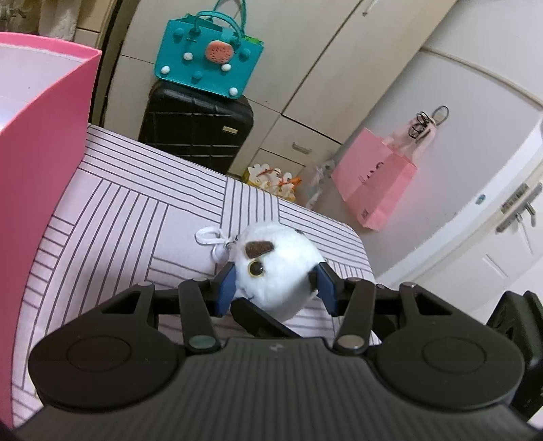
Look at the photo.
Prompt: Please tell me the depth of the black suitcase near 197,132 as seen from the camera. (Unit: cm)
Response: 75.6 centimeters

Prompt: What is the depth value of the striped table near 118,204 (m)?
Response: 0.195 meters

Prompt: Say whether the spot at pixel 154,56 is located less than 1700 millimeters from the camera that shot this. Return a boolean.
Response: True

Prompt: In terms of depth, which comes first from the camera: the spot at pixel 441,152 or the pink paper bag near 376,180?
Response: The spot at pixel 441,152

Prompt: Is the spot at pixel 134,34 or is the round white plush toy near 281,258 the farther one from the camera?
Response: The spot at pixel 134,34

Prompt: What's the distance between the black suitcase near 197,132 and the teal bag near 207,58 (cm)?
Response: 24.2 centimeters

